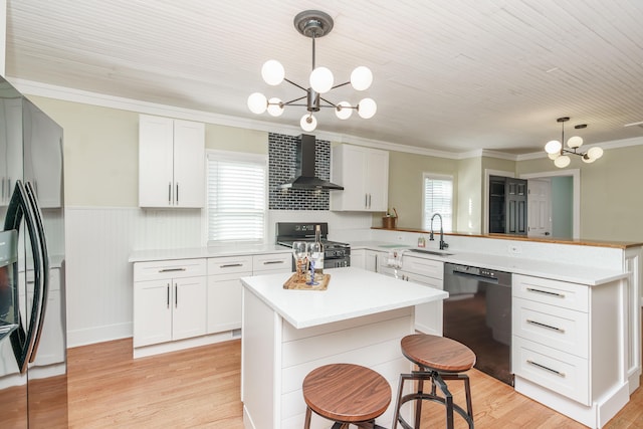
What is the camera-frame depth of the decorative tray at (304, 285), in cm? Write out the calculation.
Opposite edges: (284, 282), (329, 283)
True size parallel to the image plane ≈ 27.7 cm
Size in pixels = √((329 - 284)² + (283 - 282)²) = 45 px
Focal length ≈ 300 px
Distance = focal length × true size / size in pixels = 300 × 27.7 / 45 = 184.7 cm
